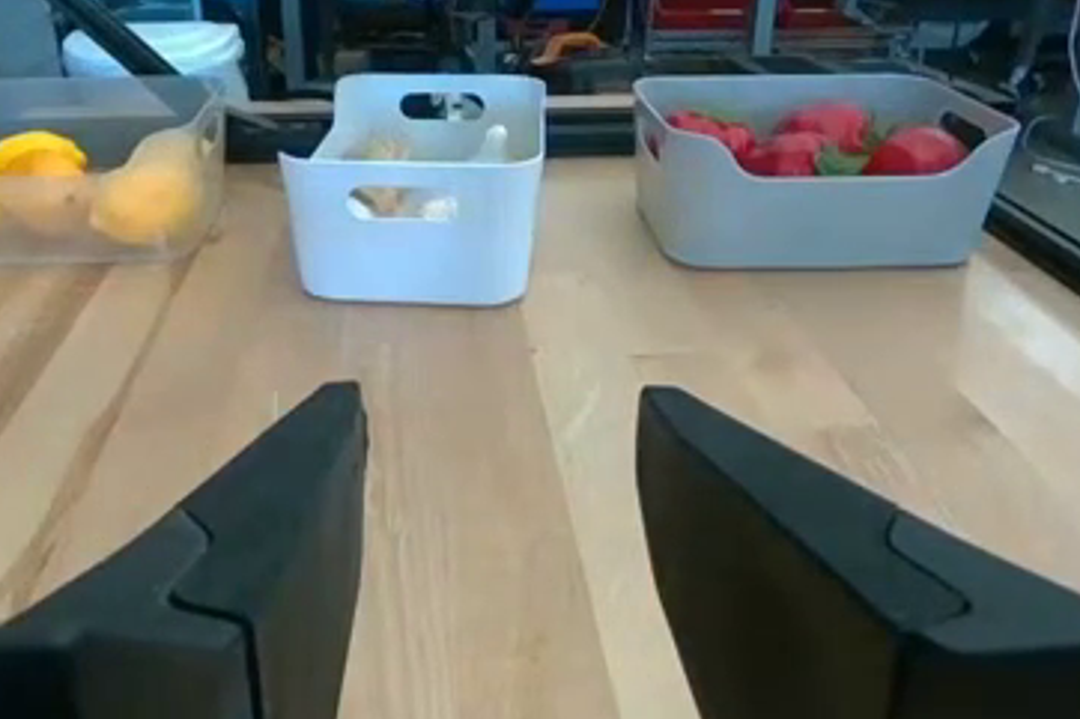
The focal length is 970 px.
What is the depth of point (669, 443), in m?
0.095
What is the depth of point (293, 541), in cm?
7.0
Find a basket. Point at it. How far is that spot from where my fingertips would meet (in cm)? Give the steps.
Where the fingertips would meet: pixel (509, 429), depth ≈ 10.9 cm
Basket: pixel (431, 255), depth ≈ 50.0 cm
Forward = object depth - fingertip depth = 50.0 - 10.9 = 39.1 cm
Right of the fingertips ≈ -0.3 cm
Down from the fingertips ≈ -2.4 cm
Total distance = sqrt(forward^2 + right^2 + down^2) = sqrt(39.1^2 + (-0.3)^2 + (-2.4)^2) = 39.2 cm
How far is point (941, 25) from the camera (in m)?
3.585
